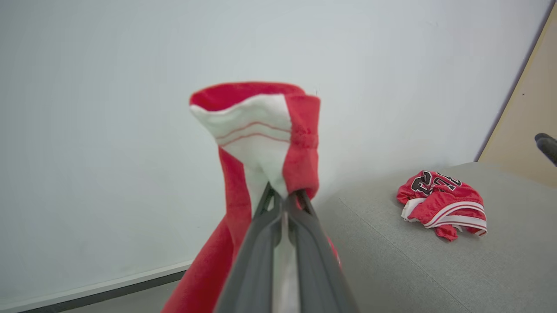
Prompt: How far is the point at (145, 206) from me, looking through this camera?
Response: 52.7 centimeters

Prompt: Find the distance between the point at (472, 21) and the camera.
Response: 76.6 centimeters

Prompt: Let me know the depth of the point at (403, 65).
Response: 71.1 centimeters

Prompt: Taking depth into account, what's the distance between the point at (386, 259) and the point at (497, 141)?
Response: 130.0 centimeters

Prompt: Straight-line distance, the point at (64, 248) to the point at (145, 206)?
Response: 20.3 centimeters

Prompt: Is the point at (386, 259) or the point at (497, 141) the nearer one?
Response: the point at (386, 259)

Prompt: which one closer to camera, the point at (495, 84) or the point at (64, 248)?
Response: the point at (64, 248)

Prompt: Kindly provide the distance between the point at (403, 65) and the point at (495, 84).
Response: 82.8 centimeters

